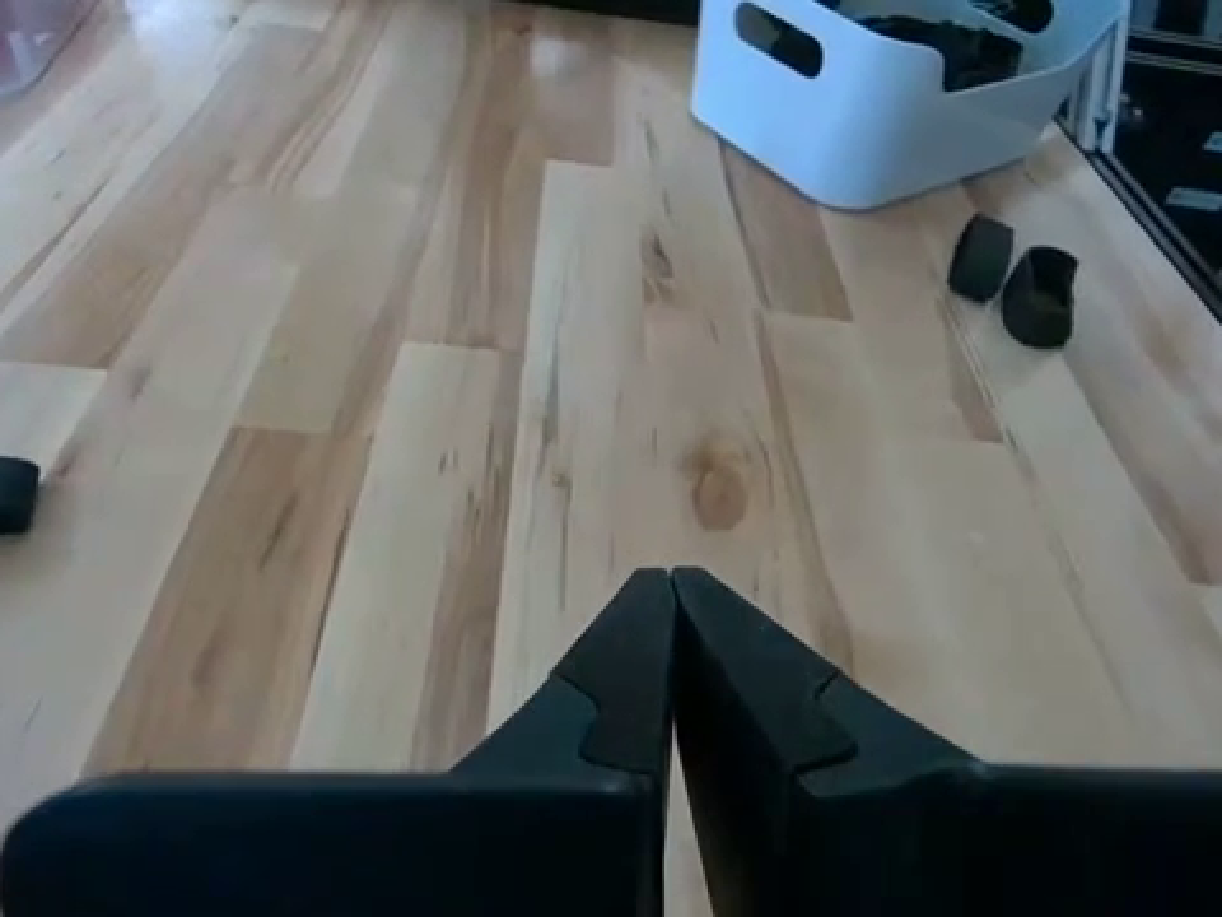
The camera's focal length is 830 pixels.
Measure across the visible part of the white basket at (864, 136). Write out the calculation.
True size ≈ 19.4 cm
Edges: (693, 104), (1060, 104)
Apparent size = 1060 - 693 = 367 px
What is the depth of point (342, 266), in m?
0.316
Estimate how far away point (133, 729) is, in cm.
18.8
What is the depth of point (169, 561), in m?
0.219
